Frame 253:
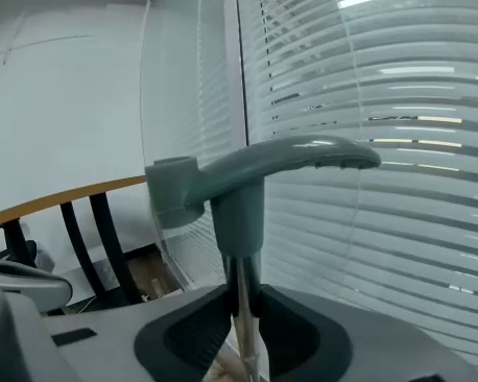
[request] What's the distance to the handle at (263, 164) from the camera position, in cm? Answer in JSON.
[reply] {"result_cm": 6.3}
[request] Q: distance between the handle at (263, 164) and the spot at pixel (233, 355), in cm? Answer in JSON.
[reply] {"result_cm": 75.9}
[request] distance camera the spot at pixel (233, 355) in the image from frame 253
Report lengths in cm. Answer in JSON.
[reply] {"result_cm": 43.3}
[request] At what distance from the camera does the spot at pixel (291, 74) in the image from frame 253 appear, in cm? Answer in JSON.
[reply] {"result_cm": 16.4}
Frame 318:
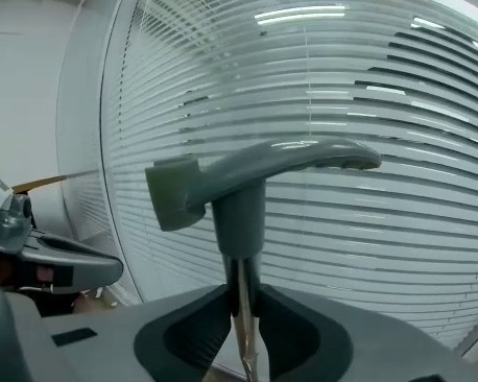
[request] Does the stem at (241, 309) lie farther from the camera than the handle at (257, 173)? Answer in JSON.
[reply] {"result": true}
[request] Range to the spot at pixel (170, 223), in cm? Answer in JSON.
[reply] {"result_cm": 6.4}
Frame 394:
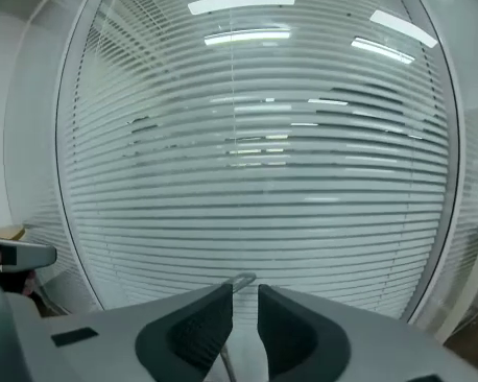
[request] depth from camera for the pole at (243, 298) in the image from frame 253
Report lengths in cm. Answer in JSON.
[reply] {"result_cm": 8.3}
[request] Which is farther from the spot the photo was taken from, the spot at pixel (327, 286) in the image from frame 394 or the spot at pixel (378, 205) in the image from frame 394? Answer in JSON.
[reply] {"result": "spot at pixel (327, 286) in the image from frame 394"}
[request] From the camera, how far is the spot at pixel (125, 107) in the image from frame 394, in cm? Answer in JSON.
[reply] {"result_cm": 26.1}
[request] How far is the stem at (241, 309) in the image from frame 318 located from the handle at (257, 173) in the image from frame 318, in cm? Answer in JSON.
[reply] {"result_cm": 8.5}
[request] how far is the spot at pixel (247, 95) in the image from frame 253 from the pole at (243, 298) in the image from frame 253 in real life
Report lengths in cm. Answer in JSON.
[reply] {"result_cm": 25.2}
